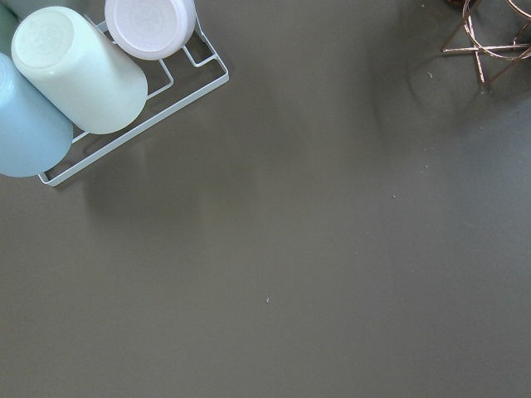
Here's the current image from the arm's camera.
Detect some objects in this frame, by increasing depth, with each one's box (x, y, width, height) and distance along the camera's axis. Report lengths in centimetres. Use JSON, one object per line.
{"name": "white plastic cup", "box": [12, 7, 136, 127], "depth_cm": 27.4}
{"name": "white plastic cup", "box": [105, 0, 91, 61], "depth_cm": 27.6}
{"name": "light blue cup", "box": [0, 54, 73, 123], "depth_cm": 29.1}

